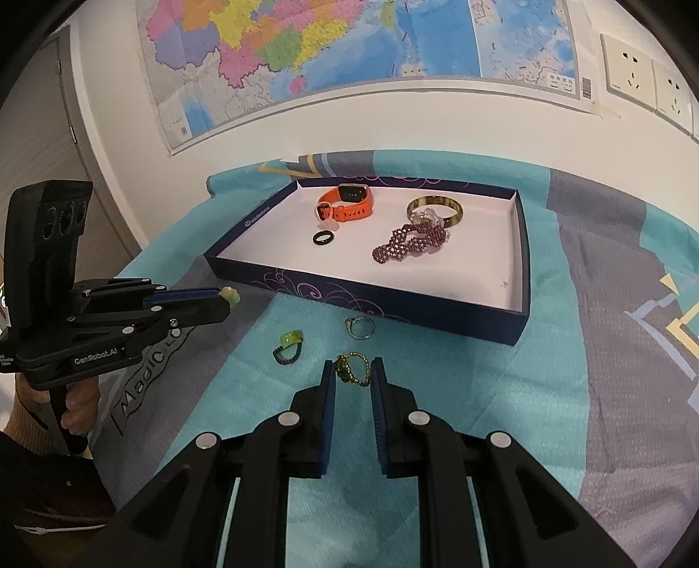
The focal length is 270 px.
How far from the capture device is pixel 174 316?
0.13 meters

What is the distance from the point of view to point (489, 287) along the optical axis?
18.9 cm

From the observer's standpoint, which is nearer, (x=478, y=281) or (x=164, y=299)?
(x=164, y=299)

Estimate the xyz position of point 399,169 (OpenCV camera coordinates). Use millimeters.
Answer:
(70, -190, 347)

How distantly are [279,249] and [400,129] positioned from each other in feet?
0.80

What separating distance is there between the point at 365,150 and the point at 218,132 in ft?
1.16

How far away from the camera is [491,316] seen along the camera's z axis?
142 millimetres

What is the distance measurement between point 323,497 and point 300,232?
264 mm

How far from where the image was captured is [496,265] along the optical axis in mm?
204

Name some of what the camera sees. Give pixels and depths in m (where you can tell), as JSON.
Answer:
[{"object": "map", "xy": [327, 53]}, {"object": "clear beaded bracelet", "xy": [426, 215]}, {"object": "dark blue tray", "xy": [371, 295], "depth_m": 0.178}, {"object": "gold-and-green beaded ring", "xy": [353, 369]}, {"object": "purple beaded bracelet", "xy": [409, 245]}, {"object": "thin silver ring", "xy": [361, 328]}]

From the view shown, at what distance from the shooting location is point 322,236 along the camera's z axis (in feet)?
0.92

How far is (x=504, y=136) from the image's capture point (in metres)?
0.26

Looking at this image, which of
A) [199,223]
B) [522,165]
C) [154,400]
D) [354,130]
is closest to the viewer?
[154,400]

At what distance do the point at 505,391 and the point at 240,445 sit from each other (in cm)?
14.0

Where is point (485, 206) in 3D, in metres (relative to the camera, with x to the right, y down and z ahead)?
(0.151, -0.108, 0.261)

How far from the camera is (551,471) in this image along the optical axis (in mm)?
89

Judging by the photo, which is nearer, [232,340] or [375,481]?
[375,481]

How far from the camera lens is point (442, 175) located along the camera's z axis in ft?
1.06
